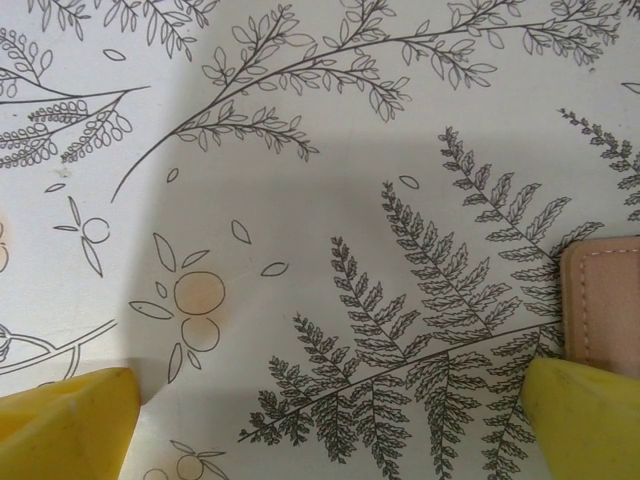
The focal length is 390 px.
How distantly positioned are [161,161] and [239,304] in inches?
1.59

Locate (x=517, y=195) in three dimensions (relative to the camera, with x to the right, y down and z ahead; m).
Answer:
(0.047, -0.011, 0.094)

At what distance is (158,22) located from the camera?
97 mm

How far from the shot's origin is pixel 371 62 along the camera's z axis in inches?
3.75

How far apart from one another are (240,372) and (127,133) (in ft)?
0.216

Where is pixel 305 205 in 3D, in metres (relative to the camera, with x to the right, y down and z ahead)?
(-0.004, -0.009, 0.095)

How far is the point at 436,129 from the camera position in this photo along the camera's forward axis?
3.73 inches

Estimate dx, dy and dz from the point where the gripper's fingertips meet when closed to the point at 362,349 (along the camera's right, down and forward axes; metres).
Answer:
(0.008, -0.008, 0.001)

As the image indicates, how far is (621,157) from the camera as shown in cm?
9.3

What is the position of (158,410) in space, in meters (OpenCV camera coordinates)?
(-0.041, 0.042, 0.096)

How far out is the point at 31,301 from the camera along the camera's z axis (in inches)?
3.83

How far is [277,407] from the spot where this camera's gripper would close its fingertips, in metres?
0.015

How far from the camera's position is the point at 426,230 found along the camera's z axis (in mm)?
95

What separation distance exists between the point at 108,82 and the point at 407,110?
0.075m

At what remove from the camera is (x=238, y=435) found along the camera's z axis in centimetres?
9.6

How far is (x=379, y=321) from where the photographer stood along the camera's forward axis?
9.5 centimetres

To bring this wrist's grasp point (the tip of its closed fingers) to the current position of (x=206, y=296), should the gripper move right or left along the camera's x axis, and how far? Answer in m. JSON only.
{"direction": "left", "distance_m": 0.031}

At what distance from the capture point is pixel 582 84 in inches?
3.69

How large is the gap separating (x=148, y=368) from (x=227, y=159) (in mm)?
56

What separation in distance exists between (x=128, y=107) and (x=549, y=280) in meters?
0.112

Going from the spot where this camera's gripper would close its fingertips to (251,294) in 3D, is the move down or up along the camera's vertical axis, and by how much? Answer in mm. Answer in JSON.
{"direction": "up", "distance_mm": 21}

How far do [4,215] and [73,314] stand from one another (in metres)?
0.031
